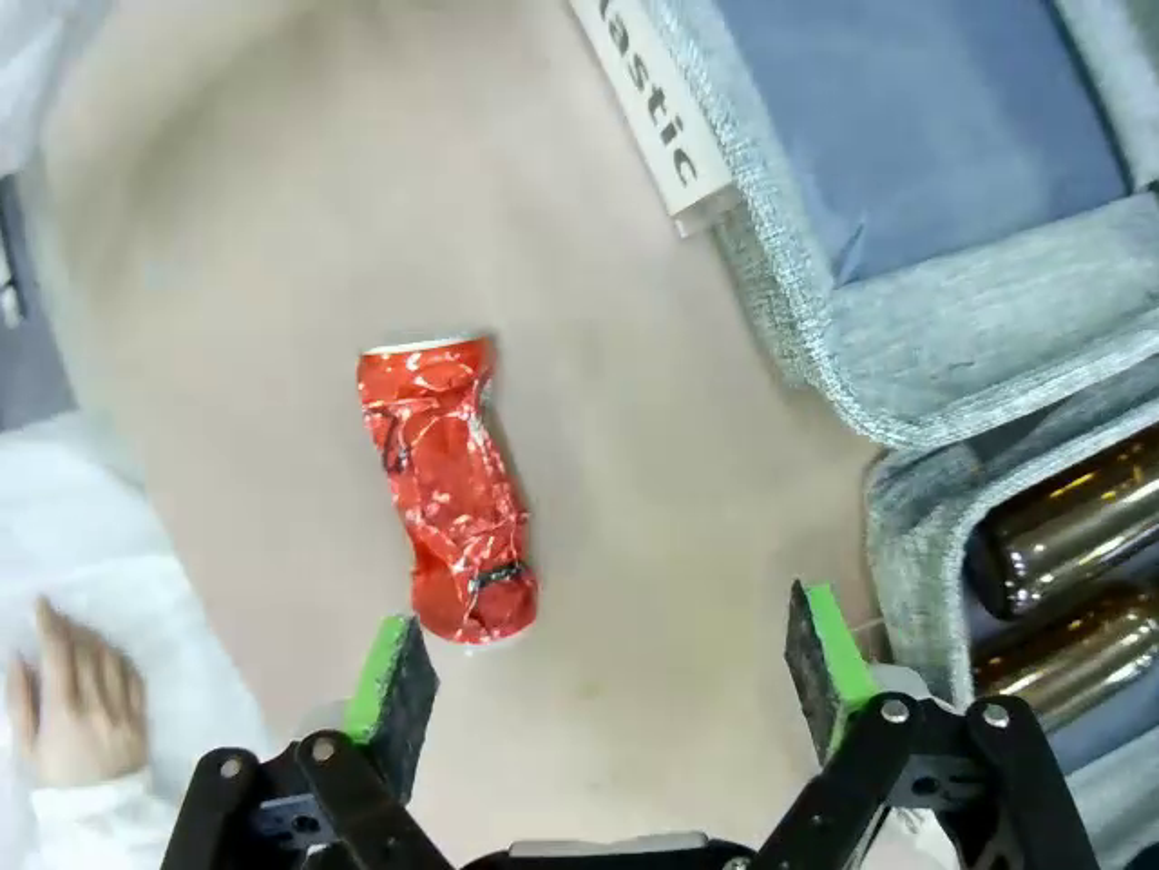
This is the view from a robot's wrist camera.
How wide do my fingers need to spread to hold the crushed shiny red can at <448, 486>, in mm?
48
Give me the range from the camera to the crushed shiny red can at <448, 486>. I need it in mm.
239
